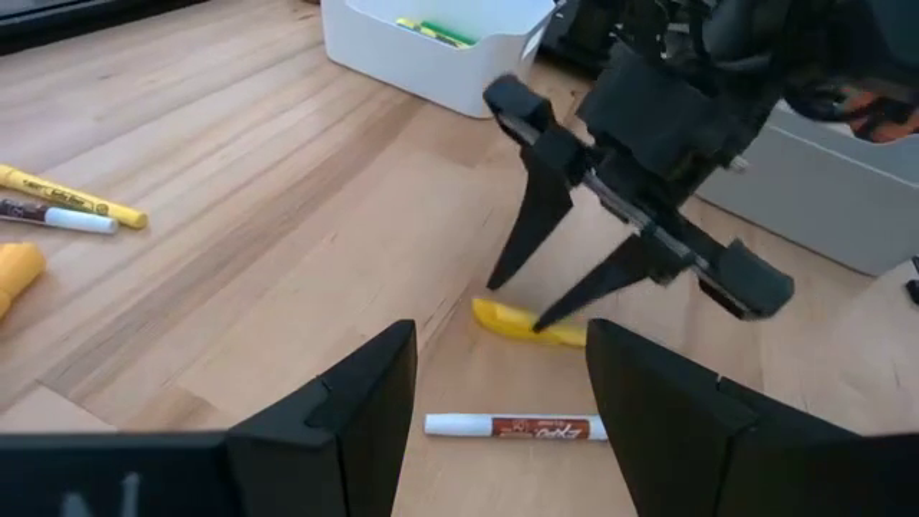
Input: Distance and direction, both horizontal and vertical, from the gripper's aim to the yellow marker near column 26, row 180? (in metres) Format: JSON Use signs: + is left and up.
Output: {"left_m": 0.254, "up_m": 0.011}
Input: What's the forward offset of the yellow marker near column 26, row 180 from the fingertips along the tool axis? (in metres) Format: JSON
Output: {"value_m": 0.159}
